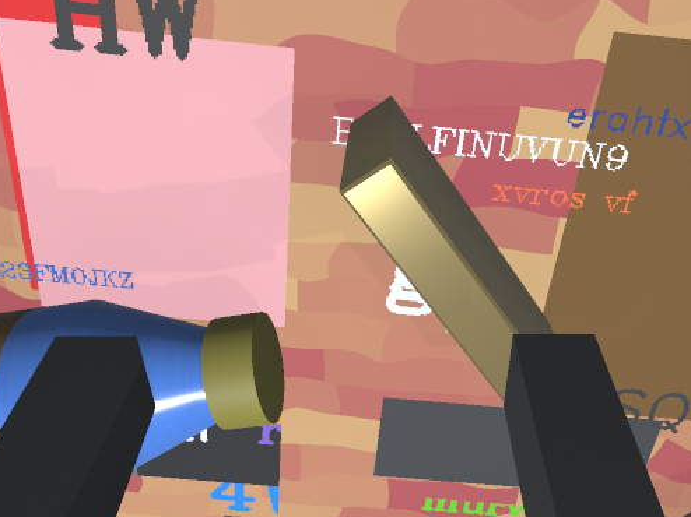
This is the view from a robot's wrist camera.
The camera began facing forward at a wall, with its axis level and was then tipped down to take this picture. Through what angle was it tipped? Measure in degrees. 61
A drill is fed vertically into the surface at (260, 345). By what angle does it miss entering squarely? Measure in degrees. 90
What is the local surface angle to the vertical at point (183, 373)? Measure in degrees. 45
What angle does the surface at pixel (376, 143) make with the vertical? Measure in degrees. 0
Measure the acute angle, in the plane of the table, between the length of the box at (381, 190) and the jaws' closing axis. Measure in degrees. 56
